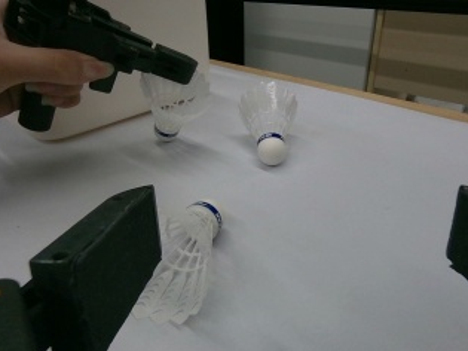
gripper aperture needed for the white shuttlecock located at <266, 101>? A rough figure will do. My estimate is 5 cm.
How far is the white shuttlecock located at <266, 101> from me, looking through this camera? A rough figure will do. The white shuttlecock located at <266, 101> sits about 31 cm away.
